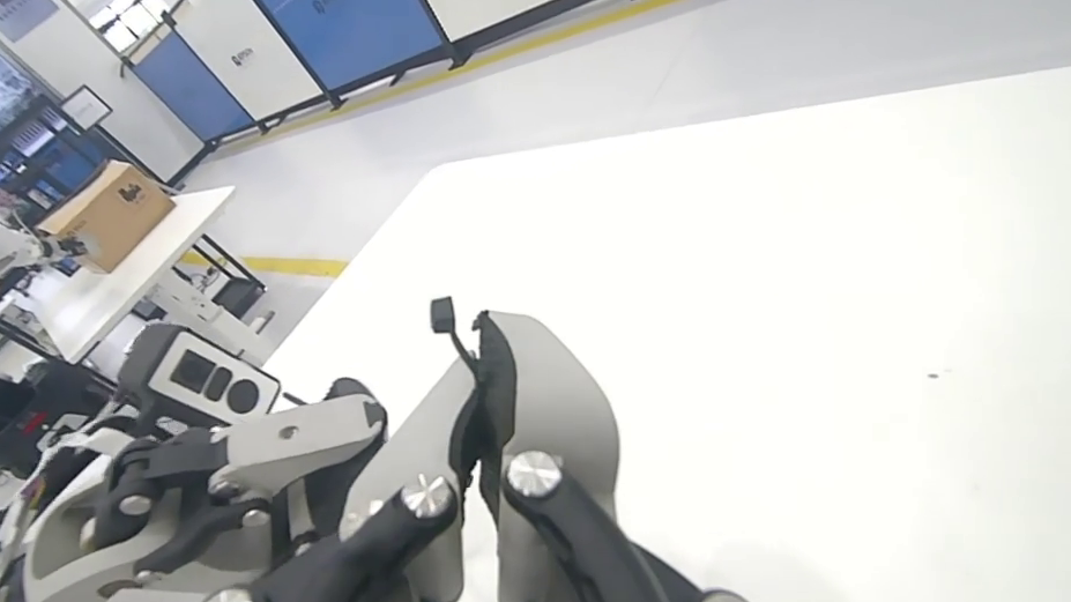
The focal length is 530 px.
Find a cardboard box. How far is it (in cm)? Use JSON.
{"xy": [120, 206], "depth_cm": 154.4}
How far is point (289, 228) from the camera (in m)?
2.76
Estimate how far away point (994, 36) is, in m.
1.19
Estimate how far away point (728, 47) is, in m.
1.71
